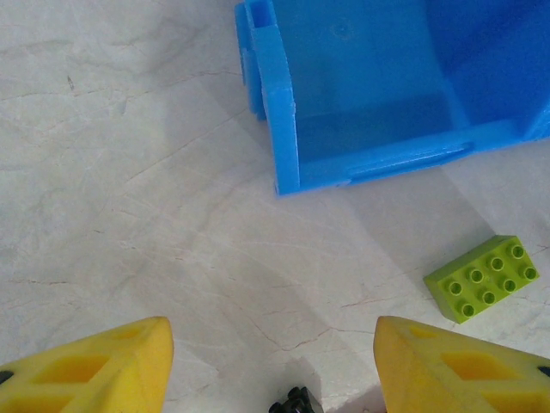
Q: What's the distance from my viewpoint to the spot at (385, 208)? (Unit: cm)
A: Relative to the camera, the spot at (385, 208) sits at a depth of 24.0 cm.
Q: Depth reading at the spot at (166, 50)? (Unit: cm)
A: The picture puts the spot at (166, 50) at a depth of 24.3 cm.
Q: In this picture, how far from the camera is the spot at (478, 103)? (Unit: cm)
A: The spot at (478, 103) has a depth from the camera of 22.9 cm.
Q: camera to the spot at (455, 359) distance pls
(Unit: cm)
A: The range from the camera to the spot at (455, 359) is 6.9 cm.
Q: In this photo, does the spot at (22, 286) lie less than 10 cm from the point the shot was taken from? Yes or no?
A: No.
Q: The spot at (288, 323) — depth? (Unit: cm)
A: The estimated depth of the spot at (288, 323) from the camera is 23.2 cm.
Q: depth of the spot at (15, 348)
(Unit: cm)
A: The spot at (15, 348) is at a depth of 22.5 cm.
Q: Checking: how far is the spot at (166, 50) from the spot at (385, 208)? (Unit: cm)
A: The direct distance between the spot at (166, 50) and the spot at (385, 208) works out to 19.5 cm.
